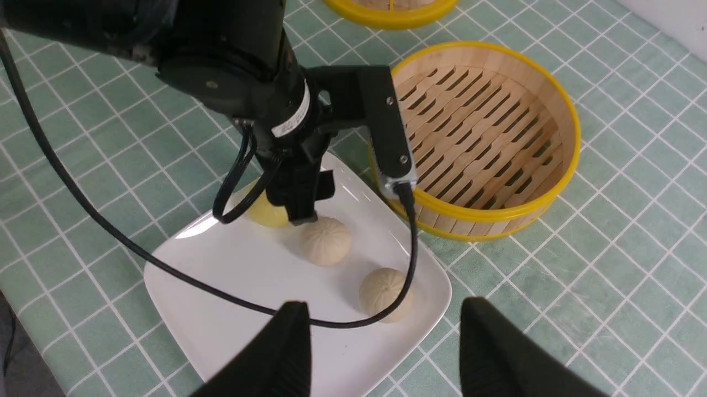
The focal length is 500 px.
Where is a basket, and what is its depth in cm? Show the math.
Position in the image: (487, 108)
Endpoints: (476, 42), (508, 234)
Apparent size = √((508 − 476)² + (234 − 42)²) = 195 px
Real size ≈ 23.0 cm
Depth = focal length × real size ÷ apparent size = 500 × 23.0 ÷ 195 = 59.0 cm
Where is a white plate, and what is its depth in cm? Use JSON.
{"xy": [239, 255], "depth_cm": 52.3}
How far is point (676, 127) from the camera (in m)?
0.624
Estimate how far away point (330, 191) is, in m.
0.427
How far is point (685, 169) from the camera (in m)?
0.597
